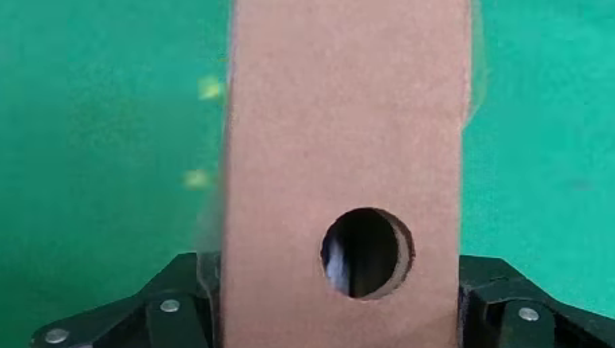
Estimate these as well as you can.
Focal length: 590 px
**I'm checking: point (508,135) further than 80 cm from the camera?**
no

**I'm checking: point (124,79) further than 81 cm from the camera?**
no

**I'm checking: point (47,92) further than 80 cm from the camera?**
no

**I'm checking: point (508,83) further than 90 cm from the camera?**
no

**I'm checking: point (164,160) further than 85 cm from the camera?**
no

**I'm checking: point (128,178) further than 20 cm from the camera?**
yes

